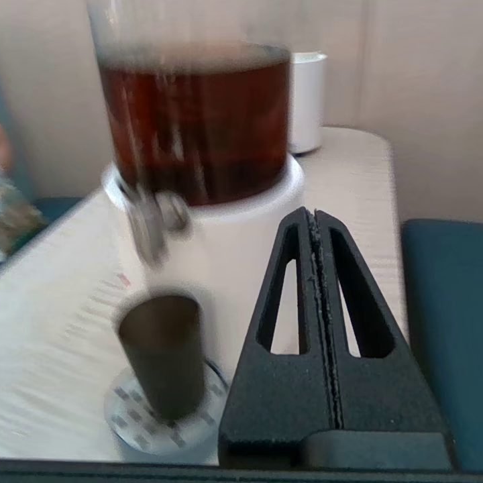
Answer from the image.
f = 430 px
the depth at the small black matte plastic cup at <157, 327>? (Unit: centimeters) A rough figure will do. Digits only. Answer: 41
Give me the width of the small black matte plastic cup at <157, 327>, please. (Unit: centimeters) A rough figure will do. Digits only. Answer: 6
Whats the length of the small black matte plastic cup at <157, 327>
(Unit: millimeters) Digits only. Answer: 117
